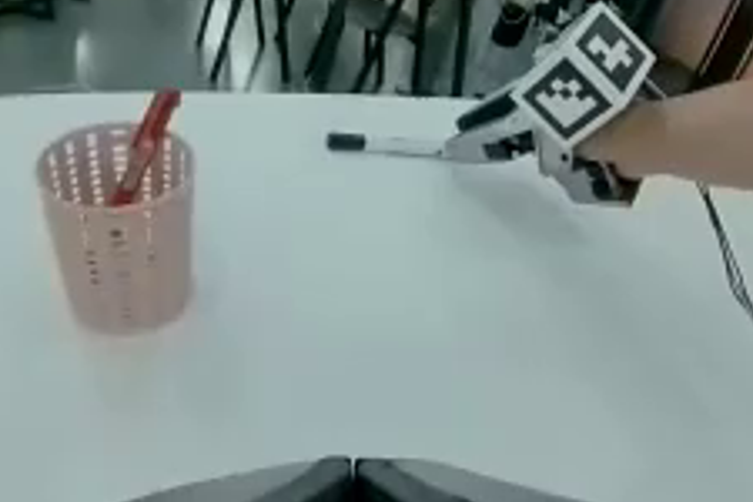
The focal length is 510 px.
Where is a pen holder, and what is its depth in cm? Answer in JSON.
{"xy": [125, 259], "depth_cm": 26.6}
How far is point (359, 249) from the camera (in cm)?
41.1
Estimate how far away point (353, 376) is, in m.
0.313
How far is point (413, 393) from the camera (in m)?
0.313
